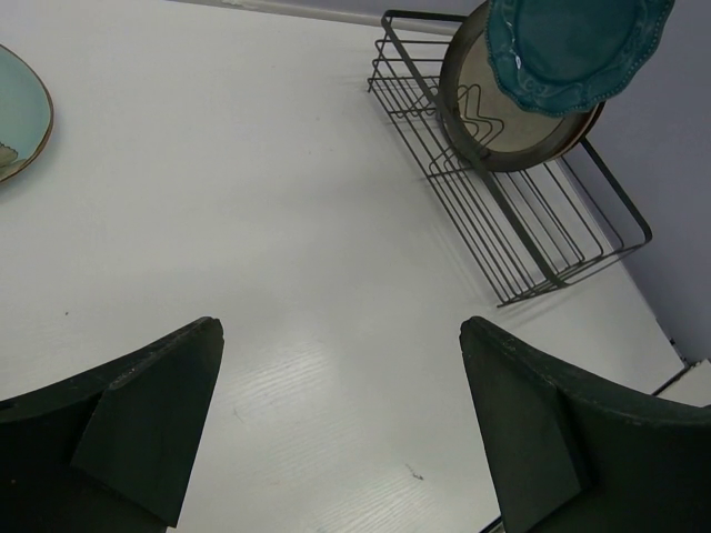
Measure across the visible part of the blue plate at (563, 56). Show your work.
Actual size ≈ 17.1 cm
Edge pixels: (489, 58), (648, 58)
Size in pixels = 648 - 489 = 159 px
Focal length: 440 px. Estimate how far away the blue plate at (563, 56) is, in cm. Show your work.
Distance from the camera = focal length · actual size / size in pixels = 440 · 17.1 / 159 = 47.3 cm
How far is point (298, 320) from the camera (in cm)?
42.5
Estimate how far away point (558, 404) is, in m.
0.078
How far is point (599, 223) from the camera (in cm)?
75.6
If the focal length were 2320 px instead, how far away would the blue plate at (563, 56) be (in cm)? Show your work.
Distance from the camera = focal length · actual size / size in pixels = 2320 · 17.1 / 159 = 249.5 cm
